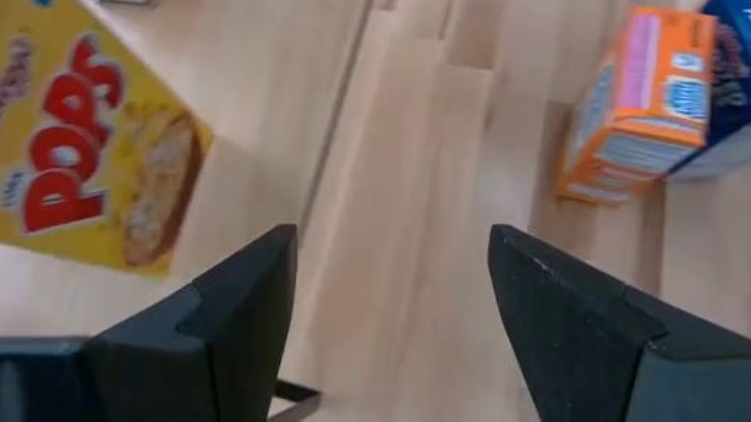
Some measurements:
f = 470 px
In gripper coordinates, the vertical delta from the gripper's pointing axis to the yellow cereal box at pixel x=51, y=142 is 1.5 cm up.
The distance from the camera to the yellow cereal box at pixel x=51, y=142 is 13.6 cm.
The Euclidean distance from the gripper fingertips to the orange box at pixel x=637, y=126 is 17.1 cm.
